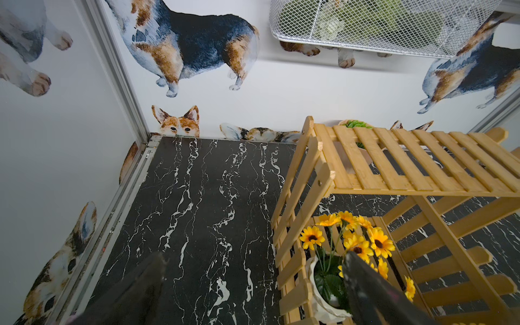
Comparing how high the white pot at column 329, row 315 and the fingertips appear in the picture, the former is lower.
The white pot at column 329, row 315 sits 10.0 inches from the gripper's fingertips.
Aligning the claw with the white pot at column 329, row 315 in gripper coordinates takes 4.3 inches right and 8.6 inches down.
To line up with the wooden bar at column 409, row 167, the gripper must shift right.
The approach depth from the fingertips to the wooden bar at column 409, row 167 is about 4.7 inches.
